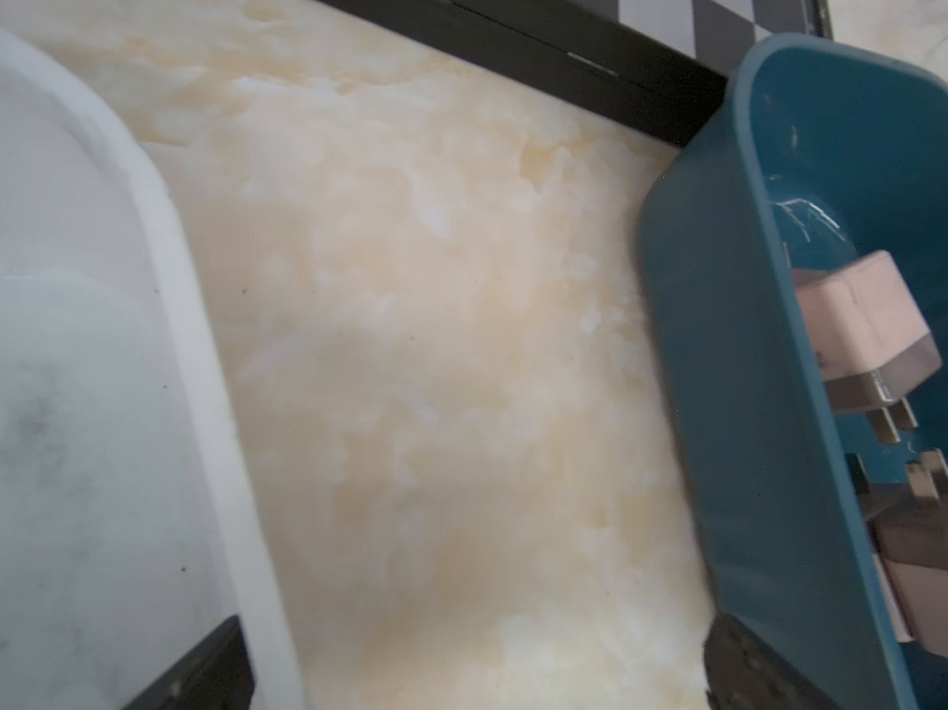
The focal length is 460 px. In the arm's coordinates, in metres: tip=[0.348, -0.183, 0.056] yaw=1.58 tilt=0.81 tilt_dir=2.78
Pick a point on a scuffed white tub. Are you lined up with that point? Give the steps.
Scuffed white tub: pixel (50, 539)
Going straight down, the gripper lands at: (430, 606)
Offset right in the image ~ -0.093 m
Offset up in the image ~ 0.019 m
Image right, in the arm's axes = (cos(yaw), sin(yaw)) = (cos(1.58), sin(1.58)) = (-0.009, 1.000)
Image up, in the arm's axes = (-sin(yaw), cos(yaw)) = (-1.000, -0.009)
Move = offset right * image right + offset up * image up = -0.093 * (-0.009, 1.000) + 0.019 * (-1.000, -0.009) = (-0.018, -0.093) m
New position = tip + move = (0.348, -0.183) + (-0.018, -0.093) = (0.330, -0.276) m
Length of the move = sqrt((-0.018)**2 + (-0.093)**2) = 0.095 m
Lined up (within 0.02 m)? 0.095 >= 0.02, so no
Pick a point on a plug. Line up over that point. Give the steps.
Plug: pixel (869, 334)
Going straight down, the gripper lands at: (430, 606)
Offset right in the image ~ 0.133 m
Offset up in the image ~ 0.077 m
Image right, in the arm's axes = (cos(yaw), sin(yaw)) = (cos(1.58), sin(1.58)) = (-0.009, 1.000)
Image up, in the arm's axes = (-sin(yaw), cos(yaw)) = (-1.000, -0.009)
Move = offset right * image right + offset up * image up = 0.133 * (-0.009, 1.000) + 0.077 * (-1.000, -0.009) = (-0.078, 0.132) m
New position = tip + move = (0.348, -0.183) + (-0.078, 0.132) = (0.270, -0.051) m
Length of the move = sqrt((-0.078)**2 + 0.132**2) = 0.153 m
Already lined up (within 0.02 m)? 0.153 >= 0.02, so no
